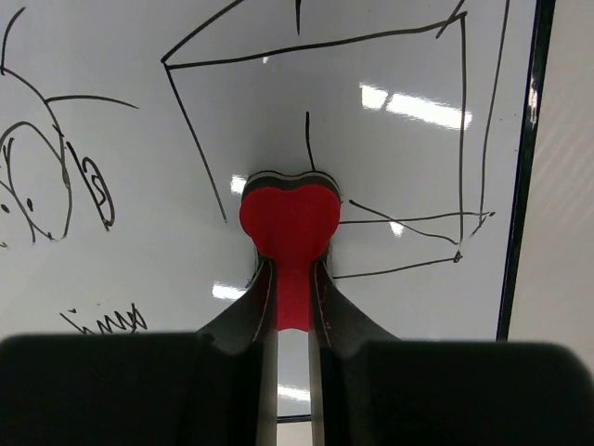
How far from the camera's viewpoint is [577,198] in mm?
149

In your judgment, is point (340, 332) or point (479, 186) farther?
point (479, 186)

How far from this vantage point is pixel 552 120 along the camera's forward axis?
134 mm

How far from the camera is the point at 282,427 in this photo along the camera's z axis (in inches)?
9.07

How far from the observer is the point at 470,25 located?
4.73 inches

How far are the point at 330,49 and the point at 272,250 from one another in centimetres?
7.6

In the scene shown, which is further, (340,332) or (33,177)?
(33,177)

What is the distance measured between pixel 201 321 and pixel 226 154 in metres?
0.092

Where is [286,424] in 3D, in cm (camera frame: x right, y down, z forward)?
(-0.7, 12.4, 22.8)

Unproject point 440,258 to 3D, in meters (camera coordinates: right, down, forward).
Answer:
(0.065, 0.014, 0.165)

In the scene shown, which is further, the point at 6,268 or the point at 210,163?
the point at 6,268

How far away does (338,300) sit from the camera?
100 millimetres

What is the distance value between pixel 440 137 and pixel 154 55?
110 millimetres

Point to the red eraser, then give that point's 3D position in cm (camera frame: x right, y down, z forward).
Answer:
[290, 224], at (-0.3, -0.1, 13.6)

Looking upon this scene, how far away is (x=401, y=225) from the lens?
0.514ft

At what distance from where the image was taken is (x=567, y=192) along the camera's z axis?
0.148 meters

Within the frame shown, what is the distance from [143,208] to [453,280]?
145mm

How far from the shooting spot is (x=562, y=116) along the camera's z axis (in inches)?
5.26
